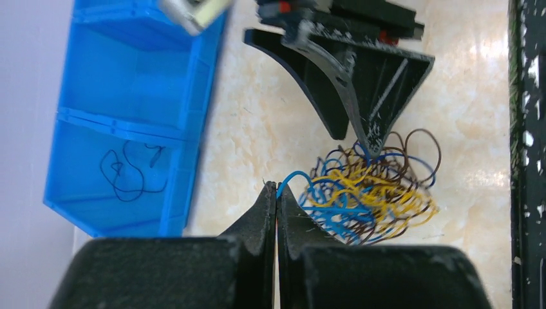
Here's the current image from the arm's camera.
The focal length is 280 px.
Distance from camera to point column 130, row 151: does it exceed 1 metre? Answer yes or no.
No.
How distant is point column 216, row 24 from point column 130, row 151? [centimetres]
28.9 centimetres.
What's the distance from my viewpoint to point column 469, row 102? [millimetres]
258 millimetres.
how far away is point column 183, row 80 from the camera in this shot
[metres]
0.455 metres.
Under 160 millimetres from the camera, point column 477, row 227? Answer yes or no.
No.
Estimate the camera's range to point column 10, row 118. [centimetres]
51.3 centimetres.
